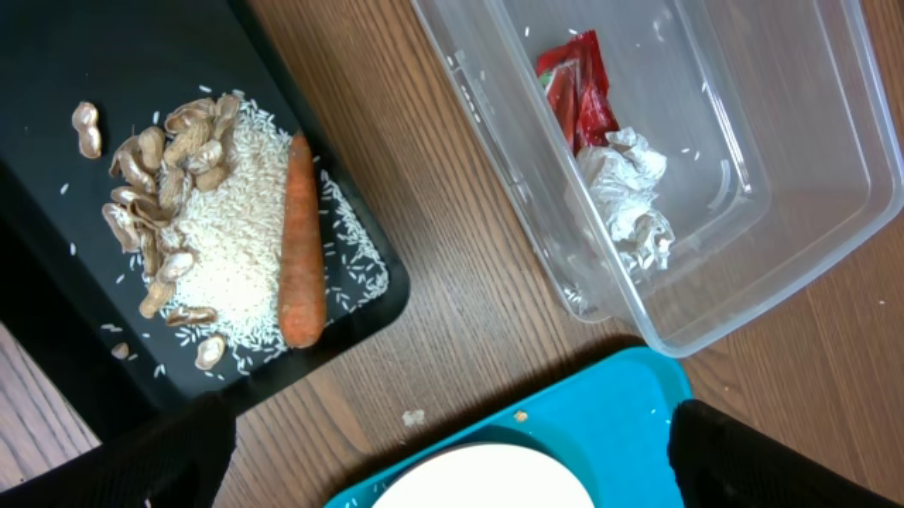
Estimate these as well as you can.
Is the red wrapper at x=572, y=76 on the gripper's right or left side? right
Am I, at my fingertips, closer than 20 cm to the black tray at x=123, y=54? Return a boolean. False
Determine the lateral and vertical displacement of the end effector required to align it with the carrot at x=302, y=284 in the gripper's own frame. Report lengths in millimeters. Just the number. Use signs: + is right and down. -87, 59
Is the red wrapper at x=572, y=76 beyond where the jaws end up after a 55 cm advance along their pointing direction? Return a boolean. False
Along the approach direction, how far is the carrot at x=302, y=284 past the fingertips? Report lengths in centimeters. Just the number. 16.0
